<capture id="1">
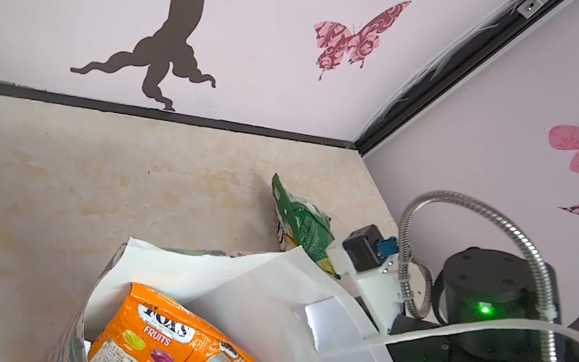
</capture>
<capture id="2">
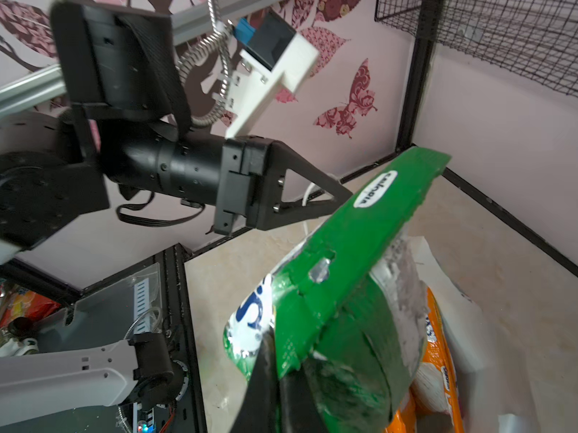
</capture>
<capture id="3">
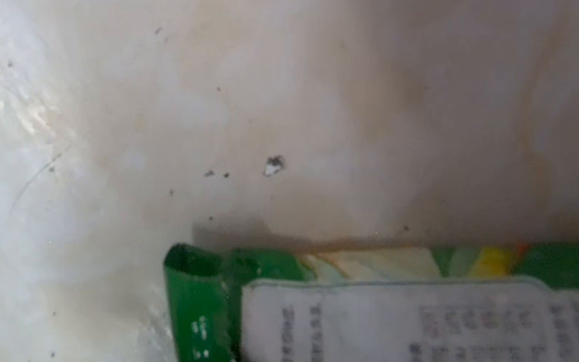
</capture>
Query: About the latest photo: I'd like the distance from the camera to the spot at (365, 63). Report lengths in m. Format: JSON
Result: {"answer_m": 0.099}
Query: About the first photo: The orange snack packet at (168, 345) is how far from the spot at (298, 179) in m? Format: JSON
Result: {"answer_m": 0.541}
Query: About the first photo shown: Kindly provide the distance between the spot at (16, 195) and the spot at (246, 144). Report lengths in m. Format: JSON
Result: {"answer_m": 0.427}
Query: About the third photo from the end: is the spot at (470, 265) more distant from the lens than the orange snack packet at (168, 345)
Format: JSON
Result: {"answer": true}
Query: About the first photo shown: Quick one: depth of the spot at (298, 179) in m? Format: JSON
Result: {"answer_m": 0.792}
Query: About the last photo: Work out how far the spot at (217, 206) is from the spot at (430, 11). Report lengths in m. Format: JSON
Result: {"answer_m": 0.055}
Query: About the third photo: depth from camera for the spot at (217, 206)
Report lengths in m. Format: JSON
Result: {"answer_m": 0.103}
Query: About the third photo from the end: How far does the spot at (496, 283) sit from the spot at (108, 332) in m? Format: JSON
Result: {"answer_m": 0.298}
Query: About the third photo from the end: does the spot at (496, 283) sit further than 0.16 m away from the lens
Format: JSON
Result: {"answer": true}
